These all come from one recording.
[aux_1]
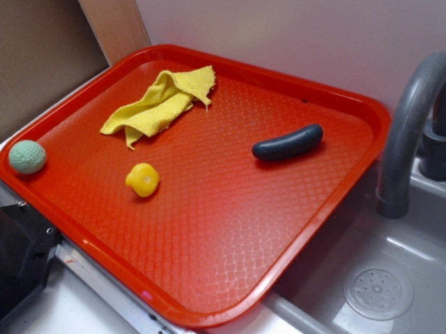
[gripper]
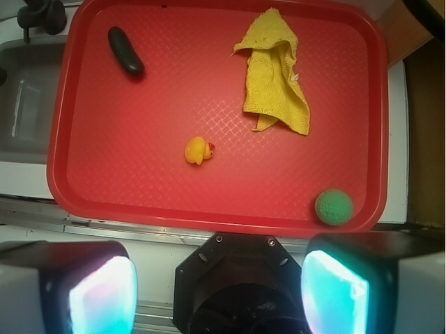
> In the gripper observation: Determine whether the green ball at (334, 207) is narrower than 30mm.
no
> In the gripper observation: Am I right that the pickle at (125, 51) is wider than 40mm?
no
